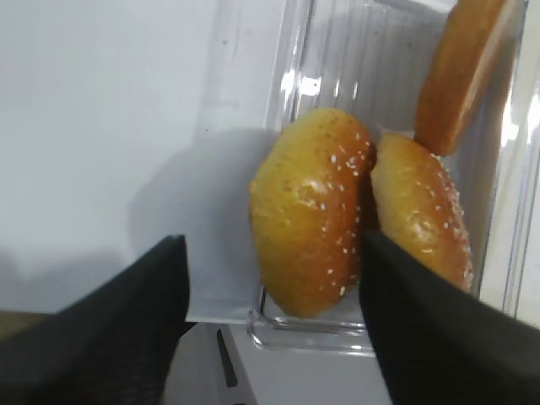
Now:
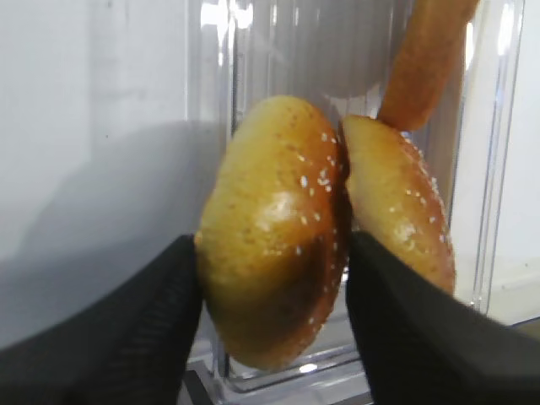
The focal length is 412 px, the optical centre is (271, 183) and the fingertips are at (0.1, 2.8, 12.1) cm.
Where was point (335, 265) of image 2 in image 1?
[356, 235]
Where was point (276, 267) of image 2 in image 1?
[303, 214]
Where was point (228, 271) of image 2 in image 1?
[268, 207]
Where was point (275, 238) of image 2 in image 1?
[306, 192]
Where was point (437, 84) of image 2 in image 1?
[454, 109]
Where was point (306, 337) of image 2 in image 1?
[325, 286]
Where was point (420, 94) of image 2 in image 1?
[442, 116]
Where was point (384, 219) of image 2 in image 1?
[395, 200]
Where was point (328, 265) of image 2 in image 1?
[349, 232]
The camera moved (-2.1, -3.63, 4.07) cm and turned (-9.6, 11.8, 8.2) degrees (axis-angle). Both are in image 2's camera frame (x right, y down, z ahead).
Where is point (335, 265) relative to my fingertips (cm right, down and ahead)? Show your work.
Match in image 1: (356, 235)
Lens distortion: small
Without the rotation = (356, 235) rotated by (9.6, -11.8, -8.2) degrees = (271, 159)
Disparity in y = 159 - 265 = -106 px
Pixels from centre = 159 - 183 = -24 px
Depth = (focal length * move down - pixels from centre * move ahead) / disparity = (412 * (-3.63) - (-24) * 4.07) / (-106) = (-1495.56 - (-97.68)) / (-106) = -1397.88 / (-106) = 13.2 cm
Right of the camera = (x - centre x) * depth / focal length = (335 - 271) * 13.2 / 412 = 2.1 cm
Down from the camera = (y - centre y) * depth / focal length = (265 - 183) * 13.2 / 412 = 2.6 cm
From the fingertips = (right, down, depth) - fingertips = (2.1, 2.6, 13.2) - (0.1, 2.8, 12.1) = (2.0, -0.2, 1.1) cm
Would closing now pinch that exact spot? maybe
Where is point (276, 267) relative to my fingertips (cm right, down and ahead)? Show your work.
Match in image 1: (303, 214)
Lens distortion: small
Without the rotation = (303, 214) rotated by (9.6, -11.8, -8.2) degrees = (217, 146)
Disparity in y = 146 - 267 = -121 px
Pixels from centre = 146 - 183 = -37 px
Depth = (focal length * move down - pixels from centre * move ahead) / disparity = (412 * (-3.63) - (-37) * 4.07) / (-121) = (-1495.56 - (-150.59)) / (-121) = -1344.97 / (-121) = 11.1 cm
Right of the camera = (x - centre x) * depth / focal length = (276 - 271) * 11.1 / 412 = 0.1 cm
Down from the camera = (y - centre y) * depth / focal length = (267 - 183) * 11.1 / 412 = 2.3 cm
From the fingertips = (right, down, depth) - fingertips = (0.1, 2.3, 11.1) - (0.1, 2.8, 12.1) = (0.0, -0.5, -1.0) cm
Would closing now pinch that exact spot? yes
